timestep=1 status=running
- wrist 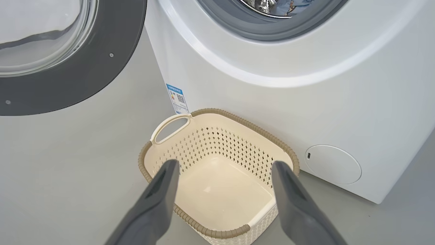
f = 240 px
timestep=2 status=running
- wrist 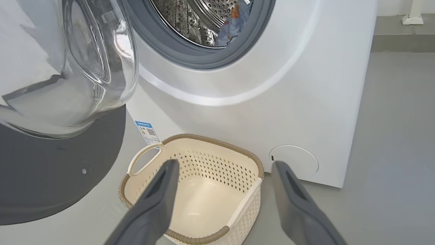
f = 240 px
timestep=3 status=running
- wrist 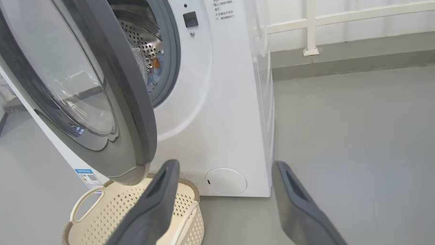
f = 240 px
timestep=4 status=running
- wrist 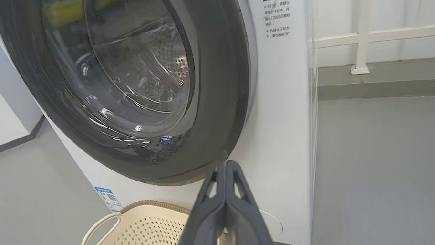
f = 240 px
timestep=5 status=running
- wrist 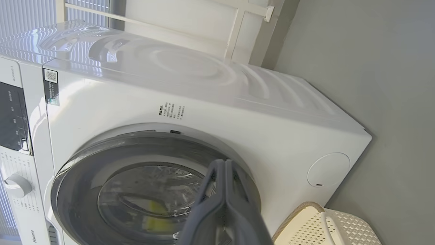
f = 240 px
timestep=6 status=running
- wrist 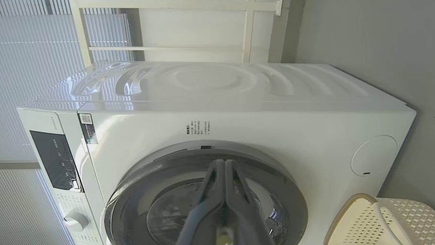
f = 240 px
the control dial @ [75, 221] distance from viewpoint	53.9 cm
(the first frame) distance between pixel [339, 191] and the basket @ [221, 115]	29.1 cm
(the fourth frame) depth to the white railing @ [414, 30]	87.9 cm
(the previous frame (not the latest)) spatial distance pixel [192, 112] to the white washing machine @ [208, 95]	4.8 cm
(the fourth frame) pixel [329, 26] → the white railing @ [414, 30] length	31.0 cm
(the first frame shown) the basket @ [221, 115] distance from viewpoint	51.5 cm
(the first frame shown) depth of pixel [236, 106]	50.5 cm
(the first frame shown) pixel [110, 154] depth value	64.8 cm
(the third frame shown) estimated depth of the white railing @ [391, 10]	99.5 cm
